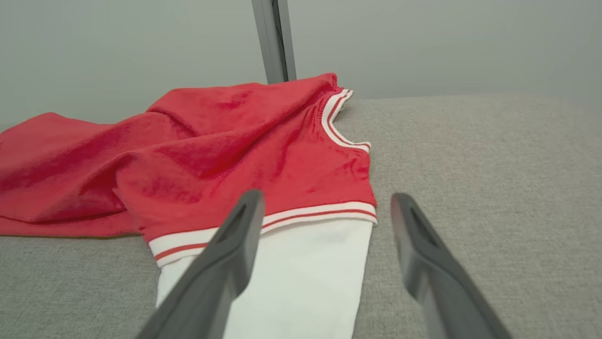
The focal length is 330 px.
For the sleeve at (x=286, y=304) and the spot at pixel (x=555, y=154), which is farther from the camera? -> spot at pixel (x=555, y=154)
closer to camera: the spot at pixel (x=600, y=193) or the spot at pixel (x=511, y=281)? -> spot at pixel (x=511, y=281)
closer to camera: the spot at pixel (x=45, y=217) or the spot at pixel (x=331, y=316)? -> spot at pixel (x=331, y=316)
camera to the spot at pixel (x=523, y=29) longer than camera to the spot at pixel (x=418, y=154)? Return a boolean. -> true
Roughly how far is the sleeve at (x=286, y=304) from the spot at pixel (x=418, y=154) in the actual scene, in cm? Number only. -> 18.6
